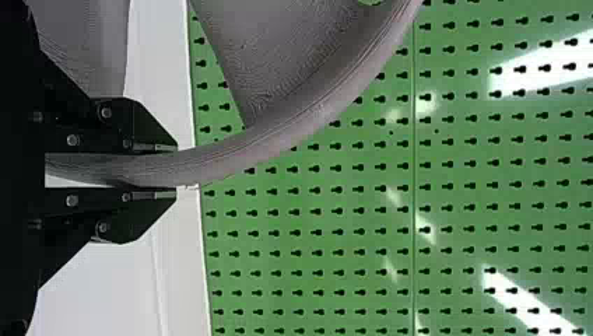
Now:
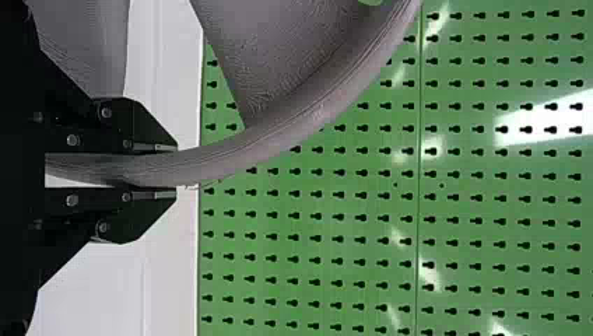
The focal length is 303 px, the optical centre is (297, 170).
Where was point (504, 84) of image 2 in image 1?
[498, 23]
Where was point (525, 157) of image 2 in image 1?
[518, 98]
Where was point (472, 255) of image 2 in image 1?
[466, 197]
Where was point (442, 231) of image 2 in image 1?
[438, 176]
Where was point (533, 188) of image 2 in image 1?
[526, 128]
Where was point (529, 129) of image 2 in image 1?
[523, 69]
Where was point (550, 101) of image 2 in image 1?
[544, 38]
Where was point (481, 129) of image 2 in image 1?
[476, 72]
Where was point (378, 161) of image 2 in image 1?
[373, 111]
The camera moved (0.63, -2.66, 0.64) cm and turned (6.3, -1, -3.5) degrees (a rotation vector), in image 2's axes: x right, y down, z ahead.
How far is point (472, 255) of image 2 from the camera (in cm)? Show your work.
Same point in image 1: (466, 197)
Lens distortion: small
With the camera's turn undone = (466, 197) rotated by (-6.3, 1, 3.5) degrees = (473, 242)
Disparity in y = 242 - 255 = -13 px
Pixels from centre = 242 - 170 = 72 px
Depth = (focal length * move down - pixels from centre * move ahead) / disparity = (303 * (-2.66) - 72 * 0.64) / (-13) = (-805.98 - 46.08) / (-13) = -852.06 / (-13) = 65.5 cm
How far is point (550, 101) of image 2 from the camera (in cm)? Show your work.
Same point in image 1: (544, 38)
Lens distortion: small
With the camera's turn undone = (544, 38) rotated by (-6.3, 1, 3.5) degrees = (550, 89)
Disparity in y = 89 - 101 = -12 px
Pixels from centre = 89 - 170 = -81 px
Depth = (focal length * move down - pixels from centre * move ahead) / disparity = (303 * (-2.66) - (-81) * 0.64) / (-12) = (-805.98 - (-51.84)) / (-12) = -754.14 / (-12) = 62.8 cm
